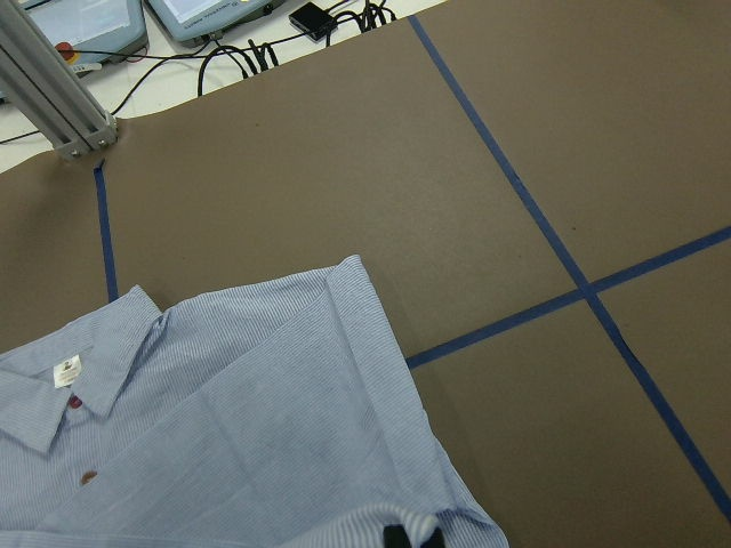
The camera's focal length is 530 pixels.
Between pixel (104, 191) and pixel (320, 369), which is nearer the lens?
Answer:
pixel (320, 369)
Between pixel (519, 280) and pixel (210, 171), which is nearer the lens?
Answer:
pixel (519, 280)
Between pixel (41, 392) and pixel (664, 493), which is nearer the lens?
Answer:
pixel (664, 493)
